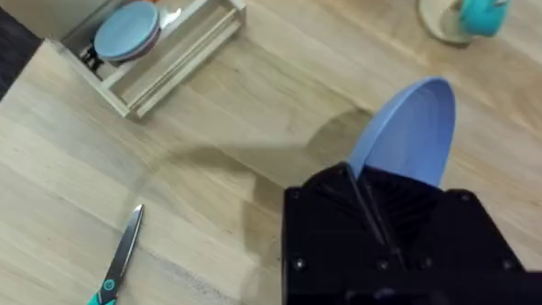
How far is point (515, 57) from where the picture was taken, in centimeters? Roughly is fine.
43 cm.
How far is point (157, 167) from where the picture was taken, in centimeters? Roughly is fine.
39 cm.
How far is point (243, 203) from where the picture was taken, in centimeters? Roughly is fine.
39 cm.
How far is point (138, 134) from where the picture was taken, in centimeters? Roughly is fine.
39 cm.
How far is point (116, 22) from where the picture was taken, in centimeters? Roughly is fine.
36 cm.
